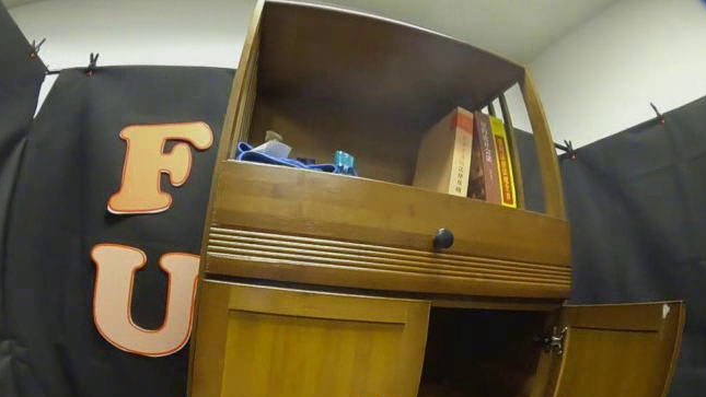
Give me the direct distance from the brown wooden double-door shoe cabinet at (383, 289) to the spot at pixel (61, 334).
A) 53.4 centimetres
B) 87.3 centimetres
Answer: B
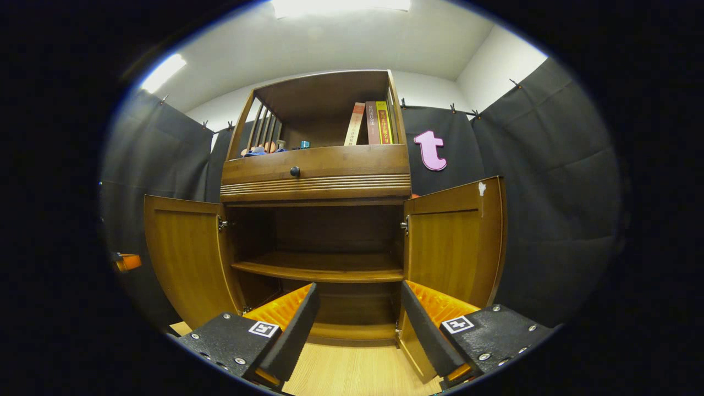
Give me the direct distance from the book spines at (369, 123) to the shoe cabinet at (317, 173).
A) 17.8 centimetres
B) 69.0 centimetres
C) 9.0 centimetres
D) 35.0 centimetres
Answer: D
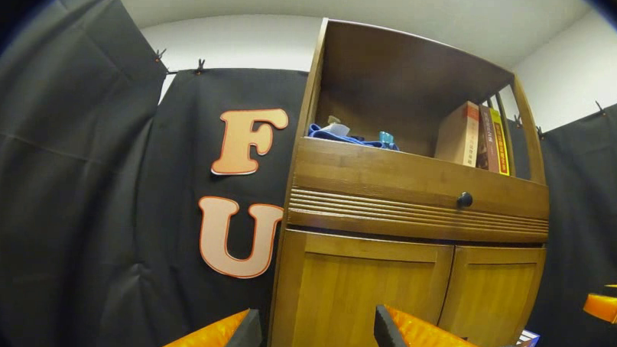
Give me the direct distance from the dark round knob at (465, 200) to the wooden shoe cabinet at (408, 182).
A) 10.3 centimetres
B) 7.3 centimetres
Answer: A
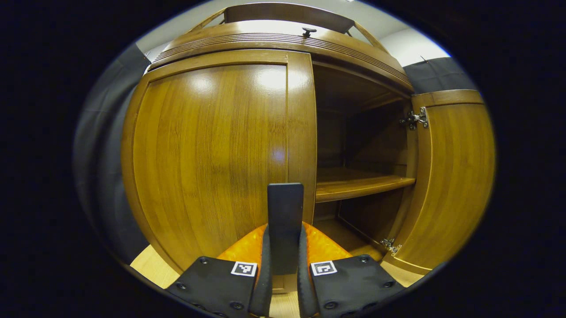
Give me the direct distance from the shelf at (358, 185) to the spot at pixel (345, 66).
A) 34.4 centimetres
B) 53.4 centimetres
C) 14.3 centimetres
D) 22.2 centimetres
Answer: D
